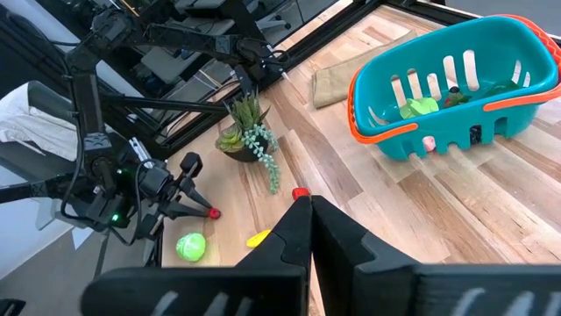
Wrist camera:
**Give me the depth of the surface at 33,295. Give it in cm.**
Around 230.8 centimeters.

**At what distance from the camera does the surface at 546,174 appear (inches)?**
It's 12.6 inches away.

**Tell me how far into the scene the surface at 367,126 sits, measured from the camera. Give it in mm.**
Its depth is about 375 millimeters.

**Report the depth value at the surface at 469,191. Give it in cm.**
Its depth is about 35.1 centimeters.

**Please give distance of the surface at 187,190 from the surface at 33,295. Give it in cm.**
Approximately 278.8 centimeters.

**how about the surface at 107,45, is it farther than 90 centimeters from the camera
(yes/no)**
No

